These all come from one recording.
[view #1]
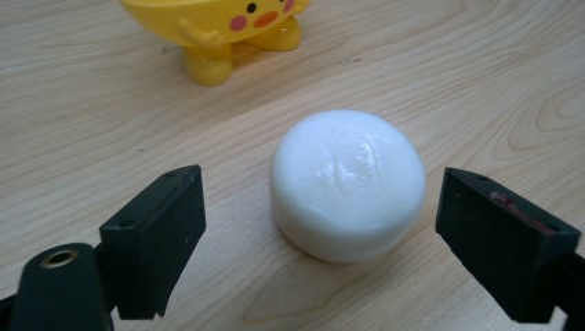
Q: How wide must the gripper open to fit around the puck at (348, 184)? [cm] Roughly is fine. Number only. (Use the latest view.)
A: 6
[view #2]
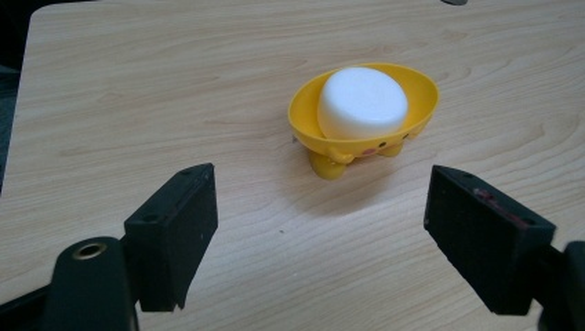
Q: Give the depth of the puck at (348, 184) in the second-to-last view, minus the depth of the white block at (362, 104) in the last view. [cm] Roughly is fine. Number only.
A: -9
